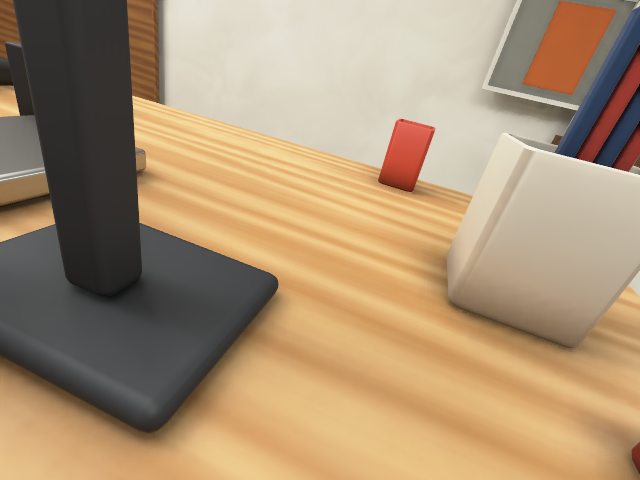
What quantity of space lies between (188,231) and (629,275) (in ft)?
1.07

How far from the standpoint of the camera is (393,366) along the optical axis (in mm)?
196

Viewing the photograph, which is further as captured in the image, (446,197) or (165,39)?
(165,39)

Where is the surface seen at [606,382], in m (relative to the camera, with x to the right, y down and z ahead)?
(0.196, 0.098, 0.223)

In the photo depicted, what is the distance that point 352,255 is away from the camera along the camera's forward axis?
12.00 inches

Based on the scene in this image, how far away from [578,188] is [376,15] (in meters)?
1.70

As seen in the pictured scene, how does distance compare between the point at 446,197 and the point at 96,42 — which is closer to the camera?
the point at 96,42

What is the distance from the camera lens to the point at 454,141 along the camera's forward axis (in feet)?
5.42

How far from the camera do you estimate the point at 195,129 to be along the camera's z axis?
597 millimetres

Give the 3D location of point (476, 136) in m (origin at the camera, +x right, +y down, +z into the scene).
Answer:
(0.775, -0.512, 1.610)

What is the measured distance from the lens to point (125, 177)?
154 millimetres

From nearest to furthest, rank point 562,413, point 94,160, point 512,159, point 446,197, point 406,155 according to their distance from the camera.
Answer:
point 94,160 < point 562,413 < point 512,159 < point 406,155 < point 446,197

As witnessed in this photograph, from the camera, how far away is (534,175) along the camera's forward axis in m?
0.21

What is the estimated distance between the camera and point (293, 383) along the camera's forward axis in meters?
0.17

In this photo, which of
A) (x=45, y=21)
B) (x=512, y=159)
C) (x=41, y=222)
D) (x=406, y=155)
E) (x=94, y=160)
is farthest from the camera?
(x=406, y=155)

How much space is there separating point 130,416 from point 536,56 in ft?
5.81

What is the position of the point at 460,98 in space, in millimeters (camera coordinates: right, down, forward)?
(678, -683, 1570)

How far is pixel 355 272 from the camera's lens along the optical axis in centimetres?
28.0

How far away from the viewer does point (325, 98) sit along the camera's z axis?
5.812ft

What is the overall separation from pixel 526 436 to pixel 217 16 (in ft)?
7.21

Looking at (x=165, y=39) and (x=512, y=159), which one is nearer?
(x=512, y=159)

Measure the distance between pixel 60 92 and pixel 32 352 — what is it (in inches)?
4.28

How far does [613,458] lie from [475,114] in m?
1.69
